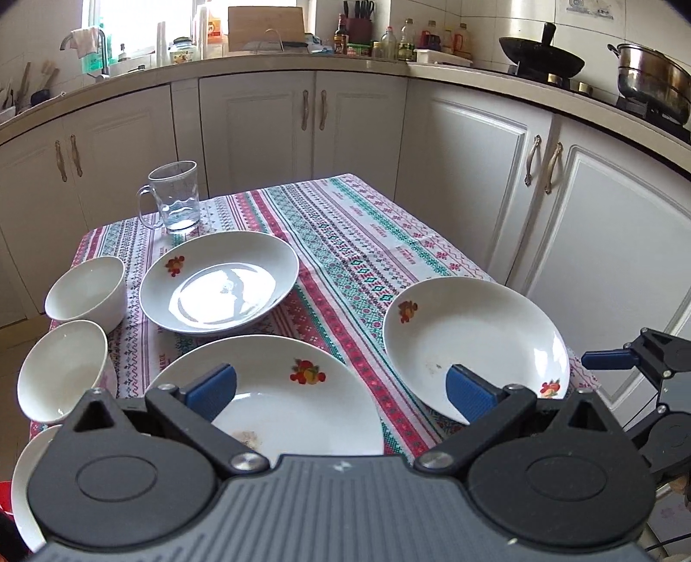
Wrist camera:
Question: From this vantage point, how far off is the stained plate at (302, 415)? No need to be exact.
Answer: 235 mm.

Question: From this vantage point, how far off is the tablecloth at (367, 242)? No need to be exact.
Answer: 442 mm.

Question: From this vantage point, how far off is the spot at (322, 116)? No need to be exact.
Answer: 995 mm.

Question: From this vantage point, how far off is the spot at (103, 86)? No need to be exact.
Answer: 578 mm.

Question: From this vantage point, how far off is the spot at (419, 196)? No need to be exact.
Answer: 1196 mm.

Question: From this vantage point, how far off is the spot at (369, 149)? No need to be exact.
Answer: 1152 mm.

